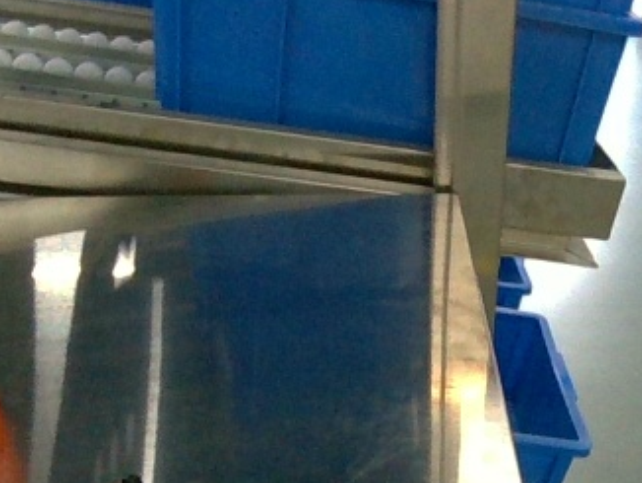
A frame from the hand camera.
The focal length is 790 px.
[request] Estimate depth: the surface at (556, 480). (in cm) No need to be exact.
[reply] 110 centimeters
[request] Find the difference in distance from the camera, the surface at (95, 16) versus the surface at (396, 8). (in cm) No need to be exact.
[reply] 44 centimeters
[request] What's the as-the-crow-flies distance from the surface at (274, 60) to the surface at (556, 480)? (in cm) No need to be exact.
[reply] 72 centimeters
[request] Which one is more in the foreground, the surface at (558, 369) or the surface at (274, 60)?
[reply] The surface at (274, 60)
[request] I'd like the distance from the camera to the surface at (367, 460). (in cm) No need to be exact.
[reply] 41 centimeters
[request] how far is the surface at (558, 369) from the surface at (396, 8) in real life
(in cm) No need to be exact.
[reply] 72 centimeters
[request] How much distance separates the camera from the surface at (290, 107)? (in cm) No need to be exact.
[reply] 83 centimeters
